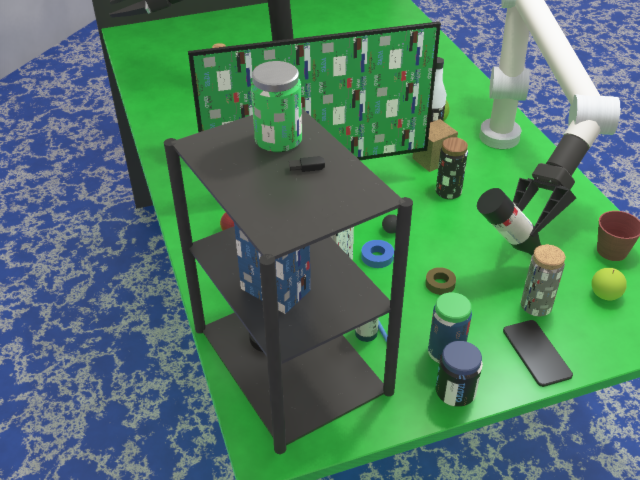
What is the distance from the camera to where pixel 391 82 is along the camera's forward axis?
1.671m

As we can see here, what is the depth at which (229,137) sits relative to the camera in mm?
1237

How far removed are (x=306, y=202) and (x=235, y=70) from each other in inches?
21.80

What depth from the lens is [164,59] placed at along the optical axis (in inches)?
91.34

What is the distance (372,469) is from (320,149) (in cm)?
120.6

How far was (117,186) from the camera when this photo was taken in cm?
306.4

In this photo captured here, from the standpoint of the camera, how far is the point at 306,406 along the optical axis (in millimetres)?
1384

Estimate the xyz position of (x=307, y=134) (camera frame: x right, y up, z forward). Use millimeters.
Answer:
(-20, 169, 1243)

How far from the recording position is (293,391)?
1.408 meters

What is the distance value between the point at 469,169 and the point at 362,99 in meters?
0.381

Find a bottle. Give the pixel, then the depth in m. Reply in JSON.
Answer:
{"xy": [508, 220], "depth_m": 1.507}

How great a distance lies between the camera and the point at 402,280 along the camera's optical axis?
121.0cm

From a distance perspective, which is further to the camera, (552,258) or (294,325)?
(552,258)

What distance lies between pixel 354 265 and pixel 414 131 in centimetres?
54.9

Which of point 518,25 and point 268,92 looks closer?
point 268,92

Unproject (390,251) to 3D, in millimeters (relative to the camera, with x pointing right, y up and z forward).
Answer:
(151, -25, 1665)

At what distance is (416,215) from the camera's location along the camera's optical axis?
1.782m

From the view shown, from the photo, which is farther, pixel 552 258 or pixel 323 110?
pixel 323 110
